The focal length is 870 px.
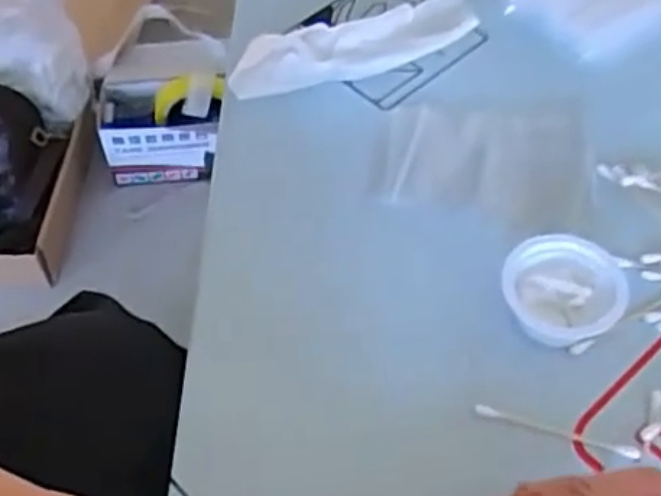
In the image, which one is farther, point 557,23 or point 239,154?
point 557,23

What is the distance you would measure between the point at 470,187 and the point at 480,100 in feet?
0.202

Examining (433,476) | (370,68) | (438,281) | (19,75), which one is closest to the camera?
(433,476)

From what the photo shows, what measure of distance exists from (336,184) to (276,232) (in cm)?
4.1

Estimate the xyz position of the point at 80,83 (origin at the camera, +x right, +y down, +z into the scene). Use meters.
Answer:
(-0.298, -0.196, 1.016)

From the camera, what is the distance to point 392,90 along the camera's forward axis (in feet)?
1.672

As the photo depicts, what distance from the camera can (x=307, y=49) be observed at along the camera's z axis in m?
0.498

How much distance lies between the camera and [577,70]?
509 mm

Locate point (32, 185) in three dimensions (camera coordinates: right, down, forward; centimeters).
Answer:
(-33.0, -6.9, 94.5)

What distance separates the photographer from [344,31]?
50.5 cm

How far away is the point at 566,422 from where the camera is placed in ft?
1.286

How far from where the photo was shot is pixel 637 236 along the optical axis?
44.5 cm

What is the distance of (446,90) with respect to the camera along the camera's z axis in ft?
1.671

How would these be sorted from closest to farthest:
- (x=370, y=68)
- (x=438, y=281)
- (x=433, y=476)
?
1. (x=433, y=476)
2. (x=438, y=281)
3. (x=370, y=68)

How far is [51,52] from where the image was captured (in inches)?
37.78

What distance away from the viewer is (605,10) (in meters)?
0.533

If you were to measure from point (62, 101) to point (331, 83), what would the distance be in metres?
0.588

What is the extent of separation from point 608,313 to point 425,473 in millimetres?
108

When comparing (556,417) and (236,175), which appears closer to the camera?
(556,417)

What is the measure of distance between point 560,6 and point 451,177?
144mm

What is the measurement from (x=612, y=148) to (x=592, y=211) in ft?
0.145

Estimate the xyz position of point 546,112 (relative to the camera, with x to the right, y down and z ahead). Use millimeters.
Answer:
(121, -77, 494)

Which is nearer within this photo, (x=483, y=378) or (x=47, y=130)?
(x=483, y=378)
